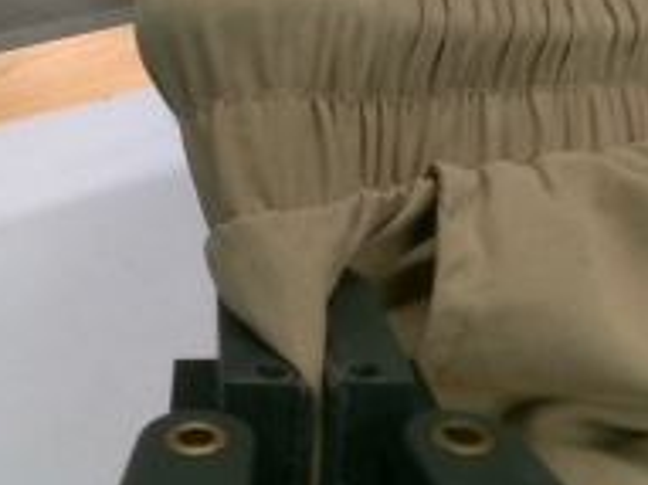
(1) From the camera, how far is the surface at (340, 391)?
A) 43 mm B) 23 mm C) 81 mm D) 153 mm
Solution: C
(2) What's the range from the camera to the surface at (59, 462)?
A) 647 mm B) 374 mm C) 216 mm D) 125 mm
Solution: C
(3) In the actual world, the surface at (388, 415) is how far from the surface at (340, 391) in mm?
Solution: 6 mm
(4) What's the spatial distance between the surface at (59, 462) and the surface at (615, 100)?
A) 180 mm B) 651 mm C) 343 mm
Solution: A
